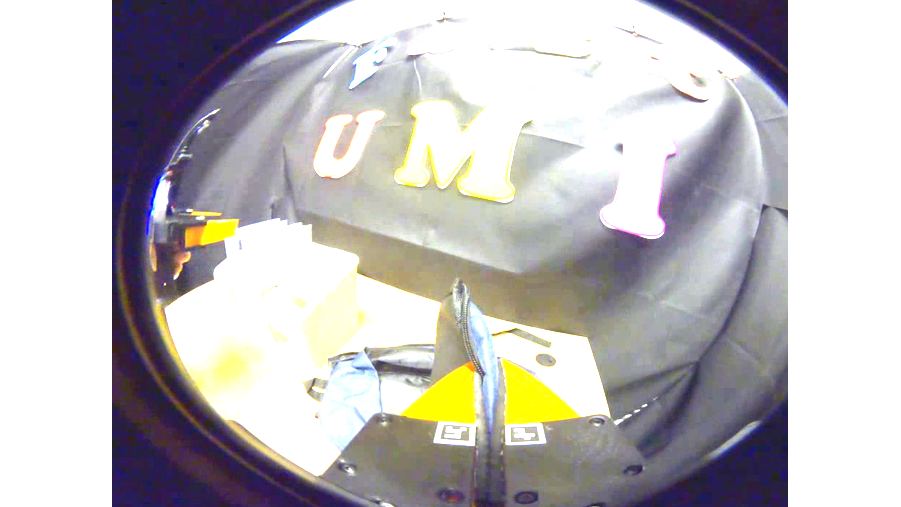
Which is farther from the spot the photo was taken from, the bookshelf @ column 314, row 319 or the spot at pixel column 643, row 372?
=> the spot at pixel column 643, row 372
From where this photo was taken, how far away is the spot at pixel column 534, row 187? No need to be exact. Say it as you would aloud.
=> fifty-two centimetres
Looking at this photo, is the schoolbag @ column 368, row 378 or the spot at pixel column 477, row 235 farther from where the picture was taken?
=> the spot at pixel column 477, row 235
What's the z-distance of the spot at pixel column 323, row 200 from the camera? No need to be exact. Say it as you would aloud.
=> eighty-three centimetres
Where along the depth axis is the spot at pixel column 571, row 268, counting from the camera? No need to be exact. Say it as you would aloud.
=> fifty-one centimetres
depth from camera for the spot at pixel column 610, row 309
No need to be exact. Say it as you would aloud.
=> fifty centimetres
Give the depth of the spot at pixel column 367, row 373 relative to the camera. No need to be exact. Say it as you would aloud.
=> thirty-five centimetres
